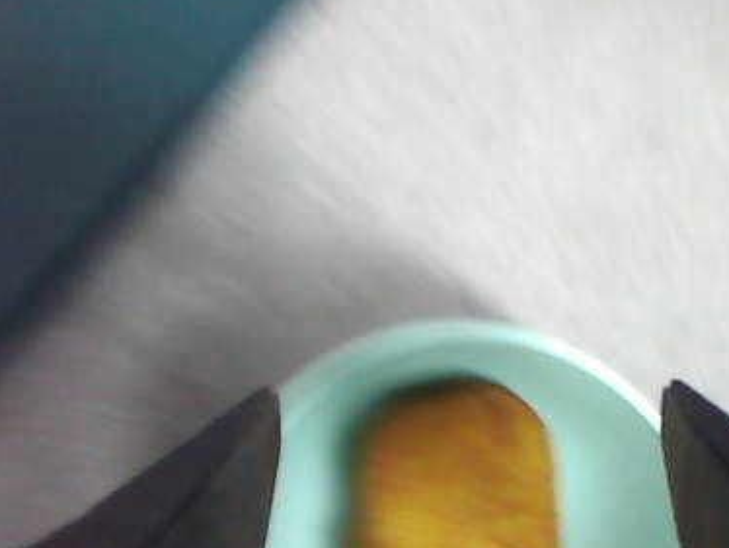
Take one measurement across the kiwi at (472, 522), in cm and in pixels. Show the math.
Physical size: about 5.1 cm
Opposite edges: (349, 522), (560, 522)
Apparent size = 560 - 349 = 211 px
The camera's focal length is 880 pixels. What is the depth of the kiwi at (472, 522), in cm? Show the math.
Depth = focal length * physical size / apparent size = 880 * 5.1 / 211 = 21.3 cm
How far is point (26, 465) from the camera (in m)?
0.242
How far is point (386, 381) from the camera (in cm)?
22.7
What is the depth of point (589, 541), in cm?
24.4
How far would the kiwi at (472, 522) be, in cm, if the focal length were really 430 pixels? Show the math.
Depth = focal length * physical size / apparent size = 430 * 5.1 / 211 = 10.4 cm
